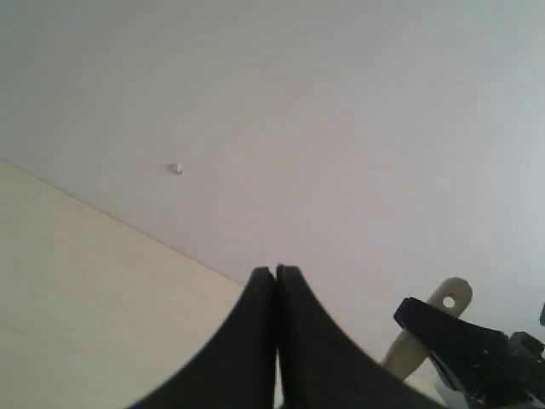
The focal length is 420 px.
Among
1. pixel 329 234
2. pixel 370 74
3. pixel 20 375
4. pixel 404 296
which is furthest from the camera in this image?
pixel 404 296

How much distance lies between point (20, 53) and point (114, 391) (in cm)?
40.3

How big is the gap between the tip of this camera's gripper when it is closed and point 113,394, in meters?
0.33

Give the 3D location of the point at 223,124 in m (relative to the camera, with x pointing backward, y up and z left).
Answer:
(-0.608, 0.088, 0.069)

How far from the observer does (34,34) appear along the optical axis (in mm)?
508

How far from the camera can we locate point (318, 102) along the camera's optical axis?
633mm

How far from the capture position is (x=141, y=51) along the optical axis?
54.5cm

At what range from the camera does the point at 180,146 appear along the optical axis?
0.60m

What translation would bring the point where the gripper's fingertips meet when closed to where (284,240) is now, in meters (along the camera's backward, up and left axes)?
(-0.593, -0.062, -0.022)

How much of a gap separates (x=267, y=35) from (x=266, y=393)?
56.5 cm

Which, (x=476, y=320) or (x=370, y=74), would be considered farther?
(x=476, y=320)

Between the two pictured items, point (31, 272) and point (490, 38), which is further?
point (490, 38)

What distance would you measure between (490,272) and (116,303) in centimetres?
74.4

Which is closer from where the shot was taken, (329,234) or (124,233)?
(124,233)

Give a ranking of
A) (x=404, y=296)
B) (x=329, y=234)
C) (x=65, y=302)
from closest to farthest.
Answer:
(x=65, y=302)
(x=329, y=234)
(x=404, y=296)

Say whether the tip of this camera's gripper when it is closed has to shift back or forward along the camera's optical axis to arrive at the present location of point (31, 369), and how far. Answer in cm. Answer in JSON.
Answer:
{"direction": "forward", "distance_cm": 22.4}

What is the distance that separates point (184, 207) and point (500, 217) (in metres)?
0.60

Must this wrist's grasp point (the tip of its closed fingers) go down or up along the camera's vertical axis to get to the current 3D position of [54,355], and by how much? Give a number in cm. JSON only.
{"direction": "down", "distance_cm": 11.6}

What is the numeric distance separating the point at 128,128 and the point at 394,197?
0.45m

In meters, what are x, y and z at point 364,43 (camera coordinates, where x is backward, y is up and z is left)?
(-0.618, 0.208, -0.136)

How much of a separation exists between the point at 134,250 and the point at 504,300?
0.79m

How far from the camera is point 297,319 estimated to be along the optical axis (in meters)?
0.09

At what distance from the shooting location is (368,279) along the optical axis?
2.606 feet

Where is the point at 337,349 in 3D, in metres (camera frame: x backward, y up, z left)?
(-0.075, -0.029, -0.012)

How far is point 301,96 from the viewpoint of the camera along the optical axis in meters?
0.62

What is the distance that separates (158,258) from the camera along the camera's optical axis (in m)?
0.61

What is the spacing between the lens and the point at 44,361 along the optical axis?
35.8 cm
